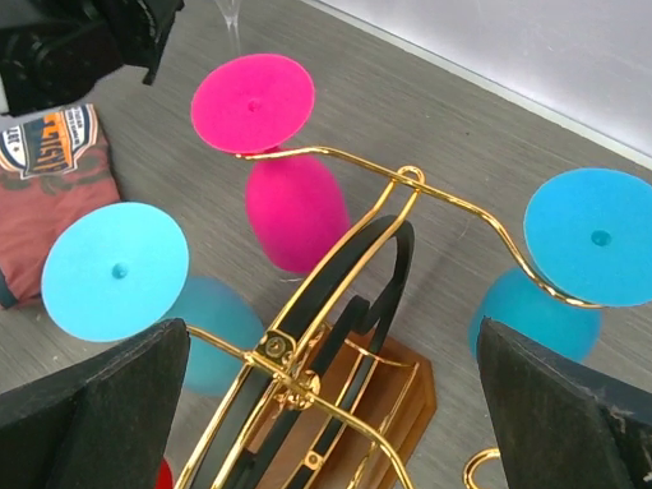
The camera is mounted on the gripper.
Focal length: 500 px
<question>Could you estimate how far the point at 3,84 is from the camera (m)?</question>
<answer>approx. 0.312 meters</answer>
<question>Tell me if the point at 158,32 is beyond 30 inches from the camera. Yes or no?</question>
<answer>no</answer>
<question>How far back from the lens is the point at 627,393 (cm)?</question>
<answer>approx. 8.6 centimeters</answer>
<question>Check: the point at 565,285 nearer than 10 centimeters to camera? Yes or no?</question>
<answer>no</answer>
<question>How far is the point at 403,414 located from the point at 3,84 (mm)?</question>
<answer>approx. 390 millimeters</answer>
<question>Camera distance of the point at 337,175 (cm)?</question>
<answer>approx. 58.5 centimeters</answer>
